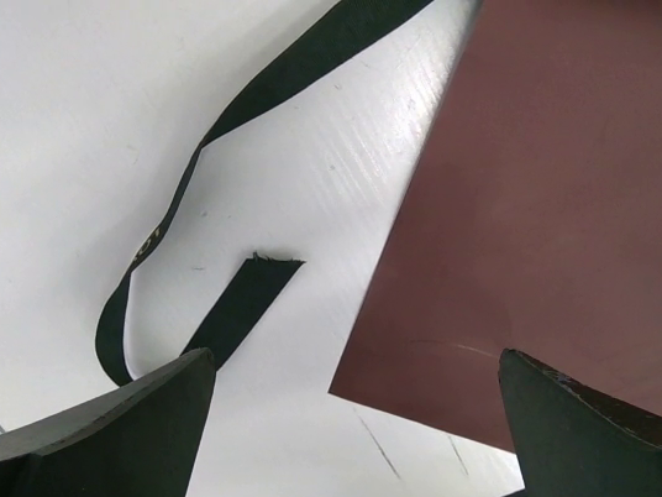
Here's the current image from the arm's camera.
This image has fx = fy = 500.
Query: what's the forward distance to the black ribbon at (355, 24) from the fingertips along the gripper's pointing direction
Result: I'd say 14.9cm.
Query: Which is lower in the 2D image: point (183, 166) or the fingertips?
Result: In the 2D image, the fingertips appear lower than point (183, 166).
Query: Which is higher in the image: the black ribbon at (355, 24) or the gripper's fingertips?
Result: In the image, the black ribbon at (355, 24) appears higher than the gripper's fingertips.
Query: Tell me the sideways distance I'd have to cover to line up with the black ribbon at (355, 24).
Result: 0.8cm right, more or less.
